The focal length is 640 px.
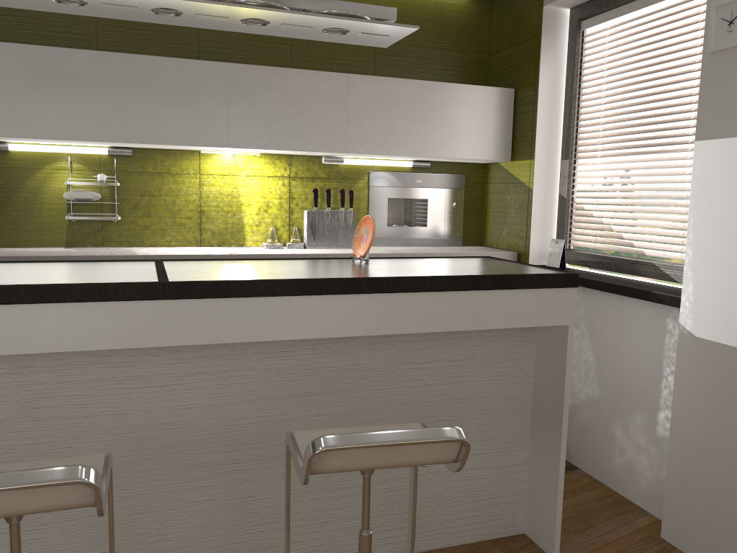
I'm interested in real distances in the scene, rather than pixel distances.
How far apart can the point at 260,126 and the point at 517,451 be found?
6.76 feet

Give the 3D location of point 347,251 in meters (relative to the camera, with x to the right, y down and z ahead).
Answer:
(-0.12, -0.14, 3.60)

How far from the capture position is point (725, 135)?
2.36m

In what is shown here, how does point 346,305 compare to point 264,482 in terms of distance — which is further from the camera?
point 264,482

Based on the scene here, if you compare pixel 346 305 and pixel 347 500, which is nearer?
pixel 346 305

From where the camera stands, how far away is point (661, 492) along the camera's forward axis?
284 cm

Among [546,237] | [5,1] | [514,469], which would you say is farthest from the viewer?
[546,237]

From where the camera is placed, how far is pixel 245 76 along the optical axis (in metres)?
3.32

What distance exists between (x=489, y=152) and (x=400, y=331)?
2019mm

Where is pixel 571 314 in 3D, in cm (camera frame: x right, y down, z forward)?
(76, 14, 239)

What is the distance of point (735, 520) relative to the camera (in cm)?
235

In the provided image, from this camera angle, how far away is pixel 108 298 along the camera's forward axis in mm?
1836

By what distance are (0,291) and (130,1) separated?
0.97 metres

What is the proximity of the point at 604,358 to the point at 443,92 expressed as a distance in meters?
1.73

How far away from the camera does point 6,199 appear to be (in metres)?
3.32

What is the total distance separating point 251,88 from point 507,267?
1695mm

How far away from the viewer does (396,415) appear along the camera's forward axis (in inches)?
95.6

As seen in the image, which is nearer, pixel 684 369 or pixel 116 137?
pixel 684 369

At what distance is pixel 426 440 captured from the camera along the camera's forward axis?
58.6 inches

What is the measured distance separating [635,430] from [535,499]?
0.69 m

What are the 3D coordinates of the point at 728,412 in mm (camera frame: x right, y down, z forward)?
(1337, 507, 2374)

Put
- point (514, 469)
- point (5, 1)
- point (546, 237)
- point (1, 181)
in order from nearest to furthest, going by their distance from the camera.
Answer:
point (5, 1) → point (514, 469) → point (1, 181) → point (546, 237)

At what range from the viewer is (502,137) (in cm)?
386
